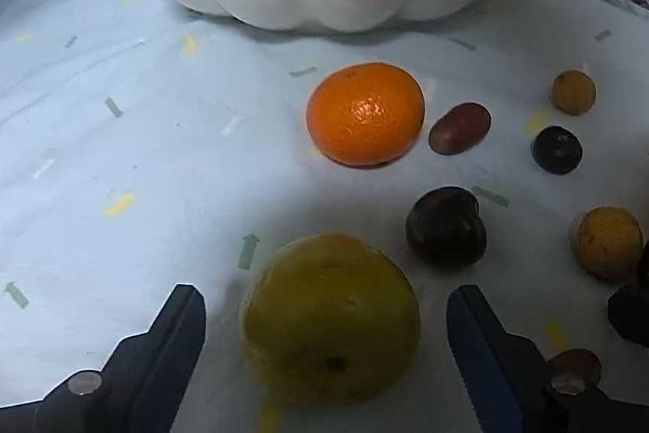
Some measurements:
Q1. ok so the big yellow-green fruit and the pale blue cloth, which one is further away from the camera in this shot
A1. pale blue cloth

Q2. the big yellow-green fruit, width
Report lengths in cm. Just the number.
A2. 4.5

